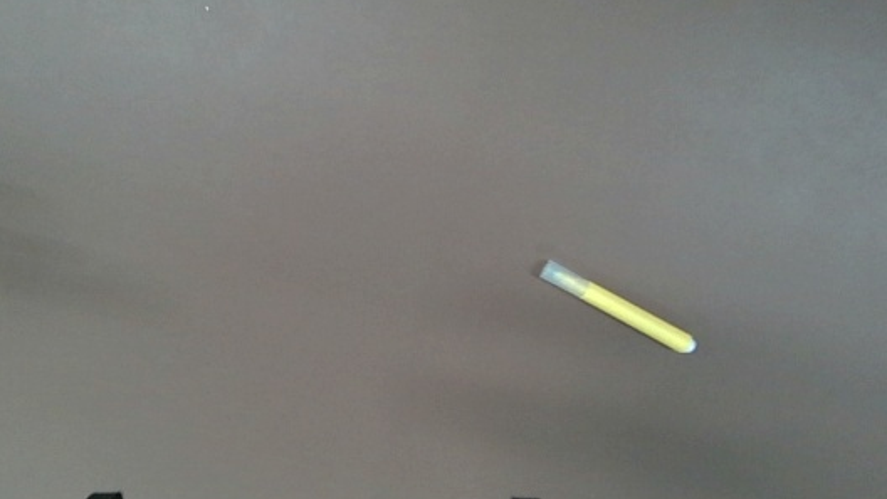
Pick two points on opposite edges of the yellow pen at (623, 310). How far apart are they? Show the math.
Physical size ≈ 13.6 cm
Edge pixels: (543, 267), (694, 349)
Size in the image = sqrt((694 - 543)^2 + (349 - 267)^2) = 172 px
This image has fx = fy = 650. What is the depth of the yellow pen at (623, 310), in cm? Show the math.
Depth = focal length * physical size / size in the image = 650 * 13.6 / 172 = 51.4 cm
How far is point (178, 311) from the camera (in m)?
0.548
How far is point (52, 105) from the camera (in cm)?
51.9
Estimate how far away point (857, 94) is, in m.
0.466
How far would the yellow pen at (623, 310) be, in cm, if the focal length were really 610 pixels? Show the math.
Depth = focal length * physical size / size in the image = 610 * 13.6 / 172 = 48.2 cm
